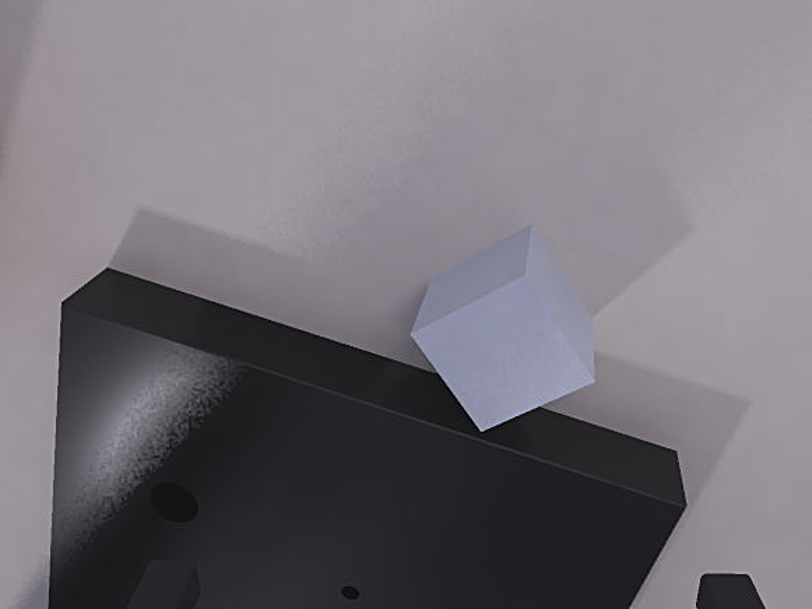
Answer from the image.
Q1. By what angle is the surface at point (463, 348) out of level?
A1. 0 degrees.

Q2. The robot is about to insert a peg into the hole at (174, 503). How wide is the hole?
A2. 0.7 inches.

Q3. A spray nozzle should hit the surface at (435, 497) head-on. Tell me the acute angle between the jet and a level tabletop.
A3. 90 degrees.

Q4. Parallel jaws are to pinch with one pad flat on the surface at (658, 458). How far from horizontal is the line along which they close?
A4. 0 degrees.

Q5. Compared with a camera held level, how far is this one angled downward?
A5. 60 degrees.

